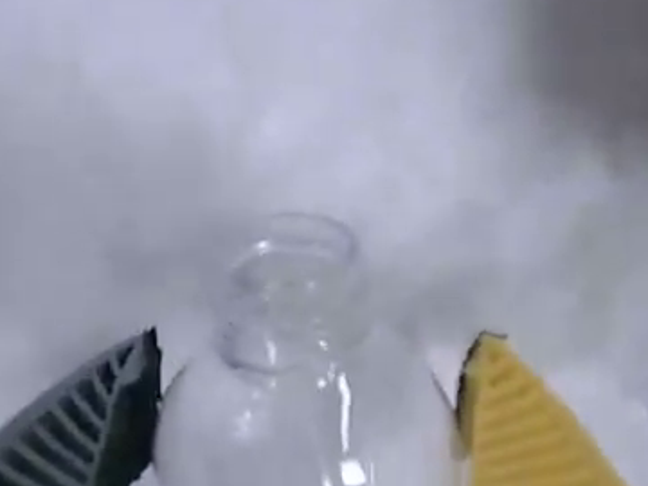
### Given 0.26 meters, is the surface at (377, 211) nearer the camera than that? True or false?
True

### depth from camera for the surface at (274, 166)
0.118 meters

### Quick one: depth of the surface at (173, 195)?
0.118 meters

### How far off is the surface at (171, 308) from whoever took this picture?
0.124 meters

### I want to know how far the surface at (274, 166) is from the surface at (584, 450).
0.055 meters

